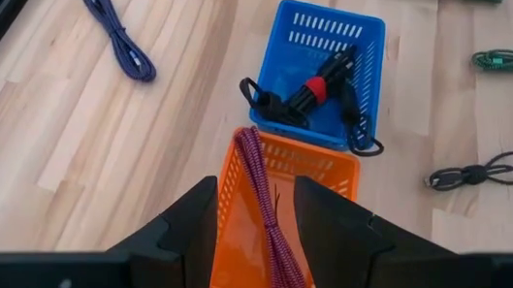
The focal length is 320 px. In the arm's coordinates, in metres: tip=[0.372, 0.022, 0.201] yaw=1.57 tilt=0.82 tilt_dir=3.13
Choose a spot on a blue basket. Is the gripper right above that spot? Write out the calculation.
Blue basket: at (358, 43)
Spot straight below the gripper: (238, 257)
Gap right in the image ~ 0.138 m
Gap up in the image ~ 0.225 m
Image right, in the arm's axes = (cos(yaw), sin(yaw)) = (cos(1.57), sin(1.57)) = (0.001, 1.000)
Image up, in the arm's axes = (-sin(yaw), cos(yaw)) = (-1.000, 0.001)
Move = gap right * image right + gap up * image up = 0.138 * (0.001, 1.000) + 0.225 * (-1.000, 0.001) = (-0.225, 0.138) m
New position = tip + move = (0.372, 0.022) + (-0.225, 0.138) = (0.147, 0.160) m
Distance to move = sqrt((-0.225)**2 + 0.138**2) = 0.264 m
Lined up (within 0.02 m)? 0.264 >= 0.02, so no
